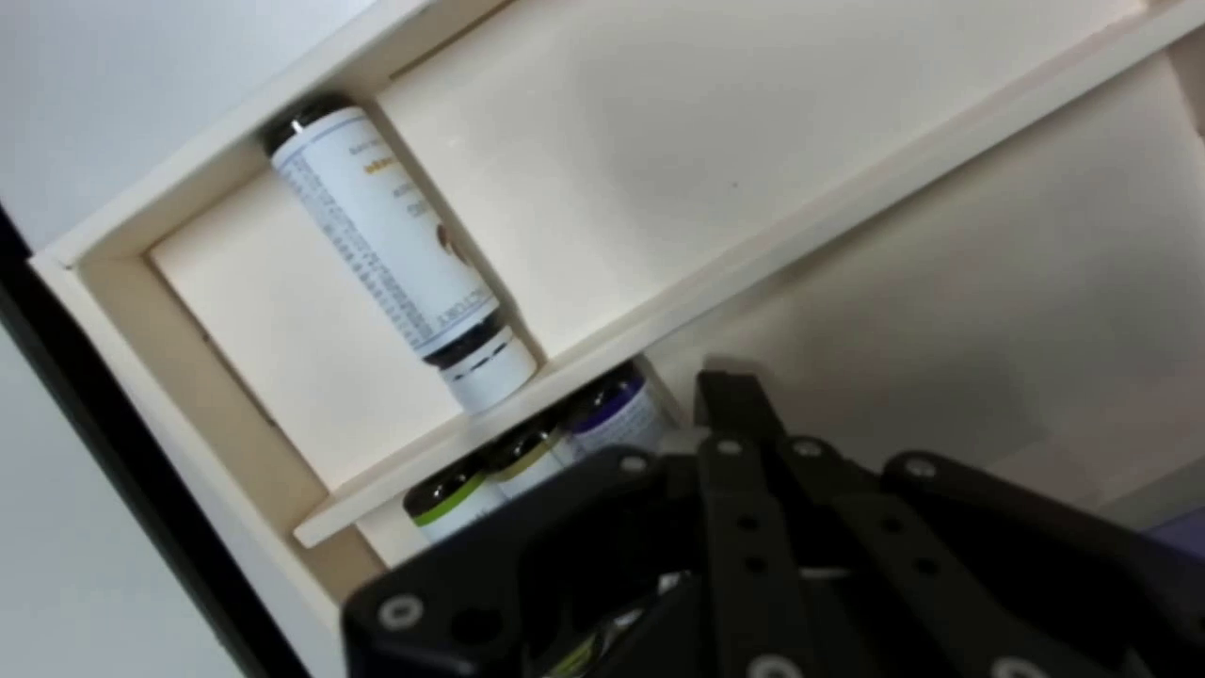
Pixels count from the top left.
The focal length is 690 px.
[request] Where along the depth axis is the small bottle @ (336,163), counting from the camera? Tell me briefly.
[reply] 155 mm or so.
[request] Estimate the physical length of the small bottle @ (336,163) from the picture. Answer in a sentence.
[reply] It's about 81 mm long.
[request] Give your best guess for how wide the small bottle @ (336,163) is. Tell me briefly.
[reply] roughly 23 mm
